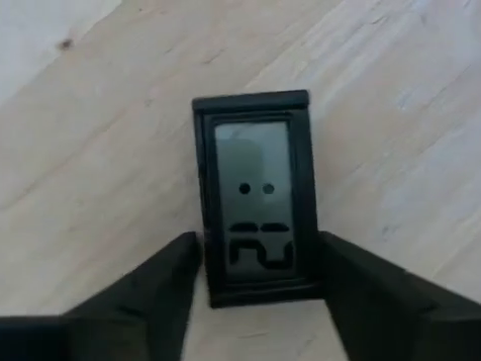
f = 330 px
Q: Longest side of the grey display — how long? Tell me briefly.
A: Estimated 4.4 cm.
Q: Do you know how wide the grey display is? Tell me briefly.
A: Approximately 2.0 cm.
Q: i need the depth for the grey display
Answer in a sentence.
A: It's about 9.2 cm away.
